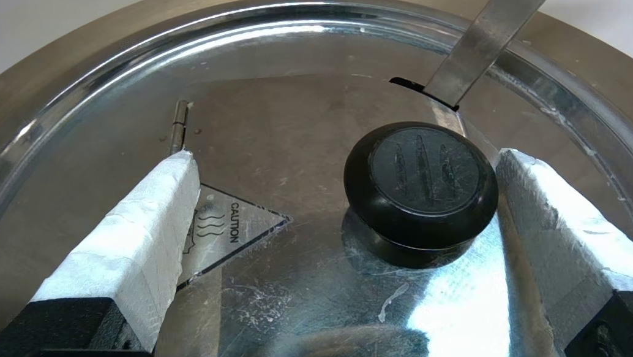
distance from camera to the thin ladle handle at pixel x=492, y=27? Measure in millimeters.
141 millimeters, roughly.

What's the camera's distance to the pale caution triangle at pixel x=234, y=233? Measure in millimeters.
It's 124 millimeters away.

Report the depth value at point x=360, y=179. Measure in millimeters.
Estimated at 112 millimeters.

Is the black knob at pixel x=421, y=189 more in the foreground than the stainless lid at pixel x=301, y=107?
Yes

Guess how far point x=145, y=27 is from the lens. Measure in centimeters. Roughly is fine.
I'd say 19 centimeters.

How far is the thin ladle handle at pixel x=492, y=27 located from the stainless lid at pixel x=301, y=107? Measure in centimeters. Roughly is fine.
My estimate is 7 centimeters.

